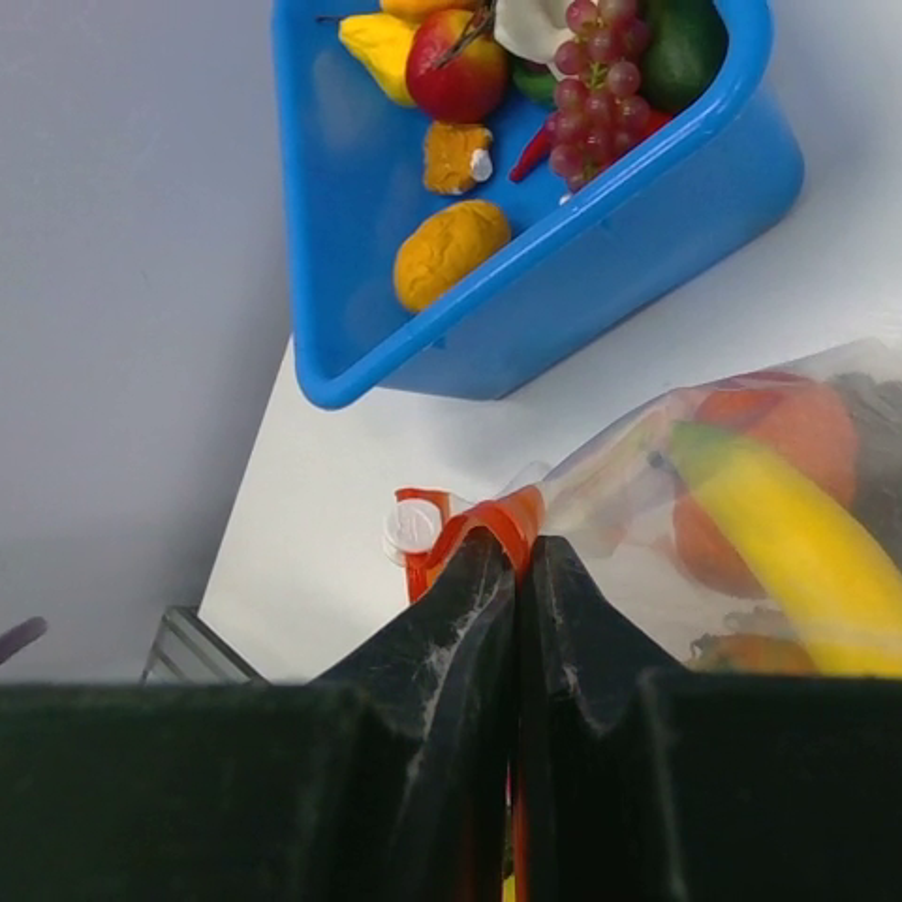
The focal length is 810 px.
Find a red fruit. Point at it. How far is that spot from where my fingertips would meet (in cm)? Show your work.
Where the fingertips would meet: pixel (517, 547), depth ≈ 14.9 cm
Red fruit: pixel (457, 79), depth ≈ 55.7 cm
Ahead = object depth - fingertip depth = 55.7 - 14.9 = 40.8 cm
Right of the fingertips ≈ -4.8 cm
Down from the fingertips ≈ -27.2 cm
Straight-line distance = √(ahead² + right² + down²) = √(40.8² + (-4.8)² + (-27.2)²) = 49.3 cm
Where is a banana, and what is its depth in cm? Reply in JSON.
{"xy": [716, 455], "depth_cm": 34.3}
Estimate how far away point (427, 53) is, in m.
0.558
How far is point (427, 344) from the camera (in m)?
0.412
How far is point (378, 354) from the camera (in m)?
0.426
